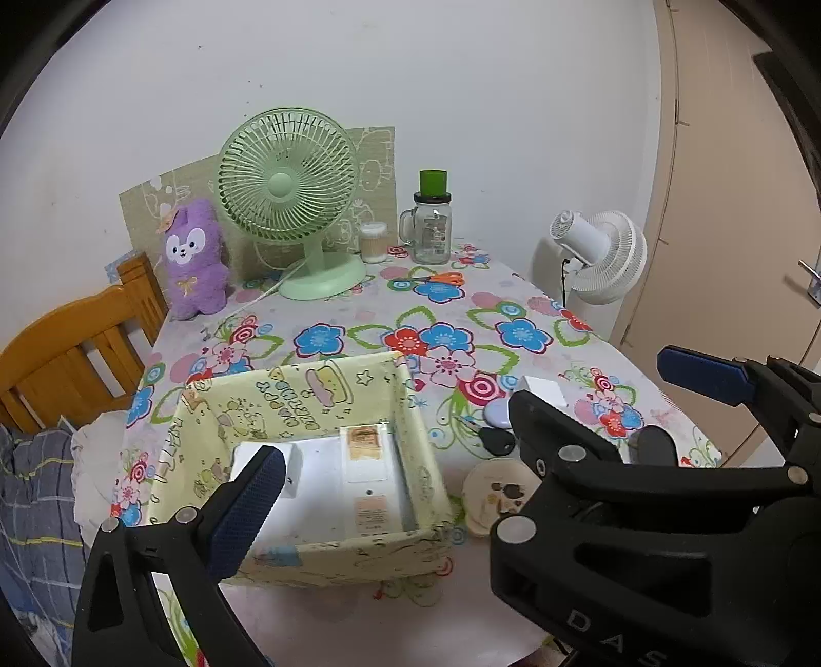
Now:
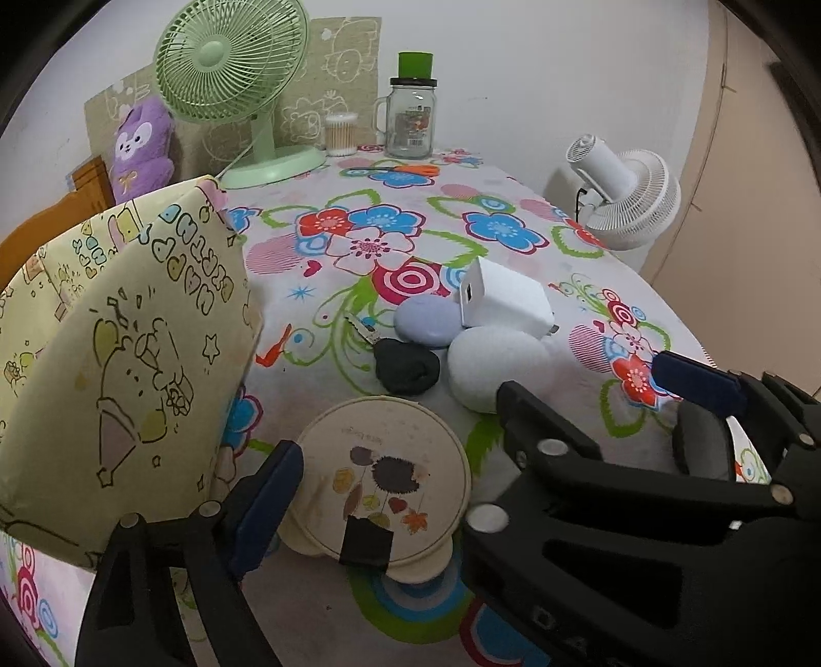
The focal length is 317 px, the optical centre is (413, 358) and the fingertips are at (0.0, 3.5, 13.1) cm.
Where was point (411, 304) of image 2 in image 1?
[490, 405]
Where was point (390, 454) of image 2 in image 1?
[509, 483]
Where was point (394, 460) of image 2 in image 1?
[511, 485]
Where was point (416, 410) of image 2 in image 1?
[511, 462]
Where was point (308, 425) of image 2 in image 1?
[465, 480]
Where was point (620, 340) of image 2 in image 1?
[602, 403]
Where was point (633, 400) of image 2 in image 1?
[613, 436]
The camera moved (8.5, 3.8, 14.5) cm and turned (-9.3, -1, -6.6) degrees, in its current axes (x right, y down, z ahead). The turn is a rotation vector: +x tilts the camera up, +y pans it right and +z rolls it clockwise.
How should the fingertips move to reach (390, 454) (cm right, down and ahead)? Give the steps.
Same point in image 1: (509, 483)
Lens distortion: too large to triangulate
Depth ~ 12.3 cm
Right of the camera ~ -0.9 cm
Down from the camera ~ 3.9 cm
From the fingertips = (right, down, depth) - fingertips = (-0.9, 3.9, 12.3) - (0.0, 3.5, 13.1) = (-0.9, 0.4, -0.8) cm
If I closed now, would that point be between the fingertips? yes
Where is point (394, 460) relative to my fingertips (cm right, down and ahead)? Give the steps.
Same point in image 1: (511, 485)
Lens distortion: too large to triangulate
Depth ~ 12.1 cm
Right of the camera = (x - centre x) * depth / focal length = (394 - 413) * 12.1 / 317 = -0.7 cm
Down from the camera = (y - centre y) * depth / focal length = (460 - 358) * 12.1 / 317 = 3.9 cm
From the fingertips = (right, down, depth) - fingertips = (-0.7, 3.9, 12.1) - (0.0, 3.5, 13.1) = (-0.7, 0.4, -1.0) cm
If I closed now, would that point be between the fingertips? yes
